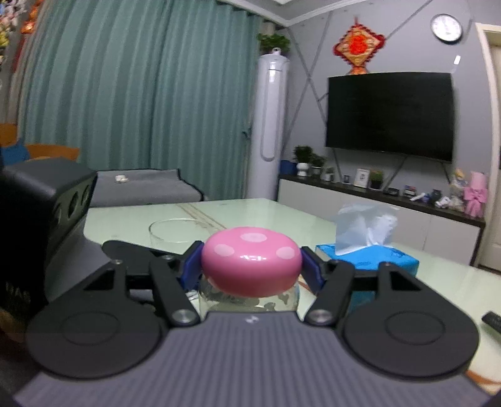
the pink cap located at 246,262, width
(in centimeters) 5.3cm
Is it the blue tissue box located at 368,257 or the pink cap located at 246,262 that's closer to the camera? The pink cap
